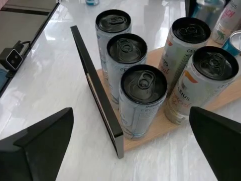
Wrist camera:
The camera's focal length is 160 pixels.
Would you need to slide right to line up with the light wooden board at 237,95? yes
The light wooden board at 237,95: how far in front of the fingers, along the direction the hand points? 227 mm
